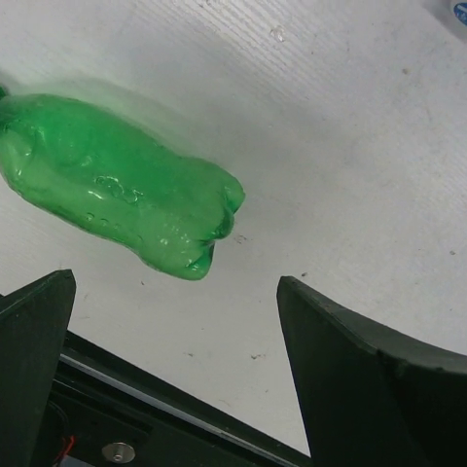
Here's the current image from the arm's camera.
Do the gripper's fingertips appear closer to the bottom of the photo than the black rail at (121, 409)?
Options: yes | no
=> no
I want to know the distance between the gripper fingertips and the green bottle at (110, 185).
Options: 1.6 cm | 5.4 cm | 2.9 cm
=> 5.4 cm
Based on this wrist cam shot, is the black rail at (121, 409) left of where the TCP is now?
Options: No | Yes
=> Yes
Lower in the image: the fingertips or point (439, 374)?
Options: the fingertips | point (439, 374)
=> point (439, 374)
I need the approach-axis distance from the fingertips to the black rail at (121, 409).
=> 1.1 cm
